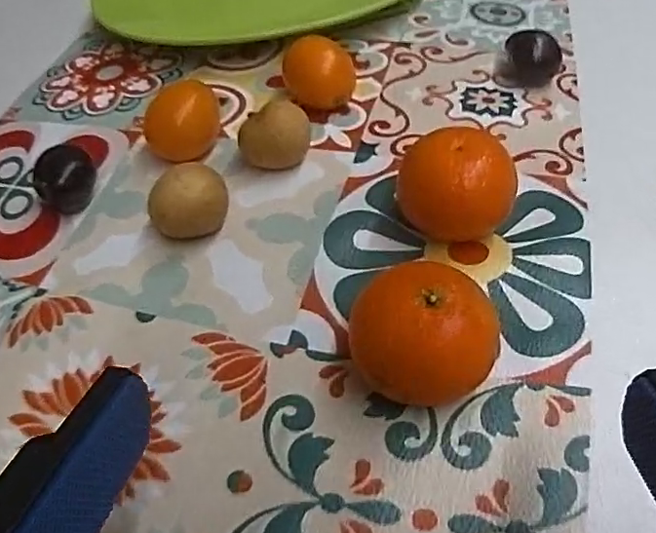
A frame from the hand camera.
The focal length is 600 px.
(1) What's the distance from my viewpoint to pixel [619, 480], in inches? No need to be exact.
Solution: 6 in
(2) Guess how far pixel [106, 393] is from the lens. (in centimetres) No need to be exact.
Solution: 10 cm
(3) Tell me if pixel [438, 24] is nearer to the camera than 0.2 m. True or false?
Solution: false
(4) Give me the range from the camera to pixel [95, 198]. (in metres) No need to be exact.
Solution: 0.24 m
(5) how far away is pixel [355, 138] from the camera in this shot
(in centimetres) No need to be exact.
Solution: 25 cm
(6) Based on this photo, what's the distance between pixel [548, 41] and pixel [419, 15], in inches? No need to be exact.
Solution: 4 in
